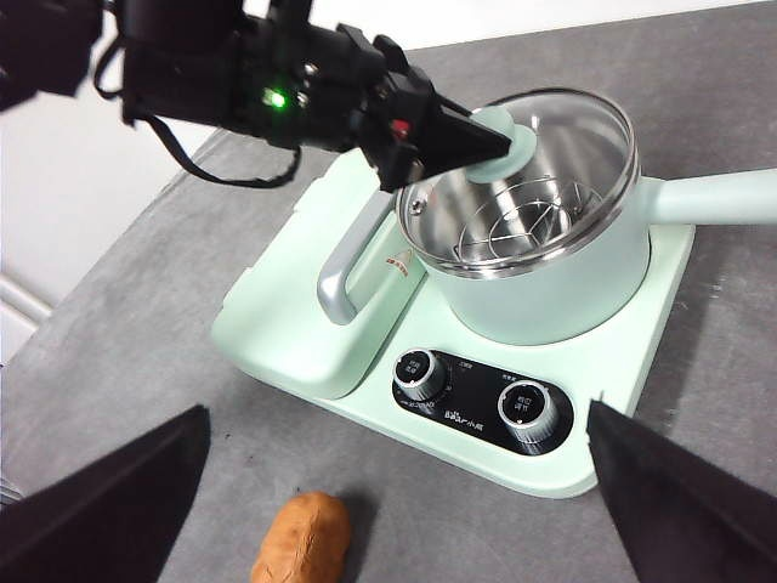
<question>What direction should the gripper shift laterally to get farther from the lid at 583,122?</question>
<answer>Left</answer>
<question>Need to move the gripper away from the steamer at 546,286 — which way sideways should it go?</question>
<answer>Left</answer>
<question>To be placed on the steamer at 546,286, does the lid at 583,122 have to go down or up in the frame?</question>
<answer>Down</answer>
